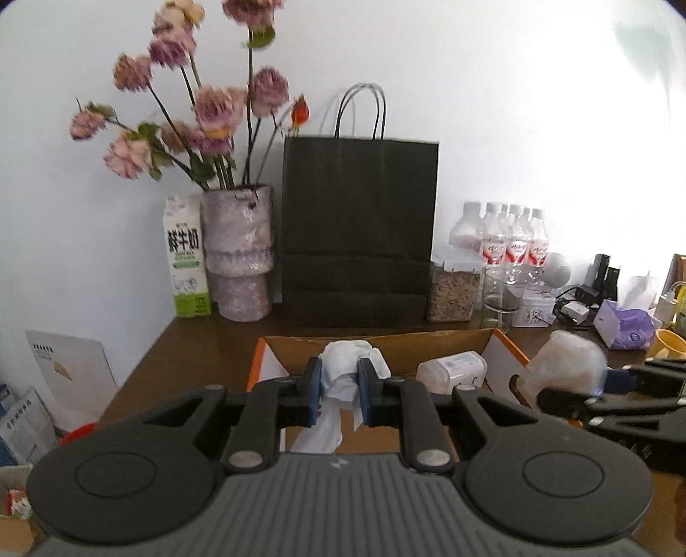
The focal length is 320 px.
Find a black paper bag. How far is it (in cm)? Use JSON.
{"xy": [358, 226], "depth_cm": 51.7}
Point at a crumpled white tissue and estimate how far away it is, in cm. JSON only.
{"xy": [343, 377], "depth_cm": 13.0}
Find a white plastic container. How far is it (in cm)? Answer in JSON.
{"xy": [454, 370], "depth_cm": 34.5}
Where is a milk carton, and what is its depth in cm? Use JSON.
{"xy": [186, 261], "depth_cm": 53.8}
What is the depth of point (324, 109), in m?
0.533
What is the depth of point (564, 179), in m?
0.582
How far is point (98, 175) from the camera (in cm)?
55.3
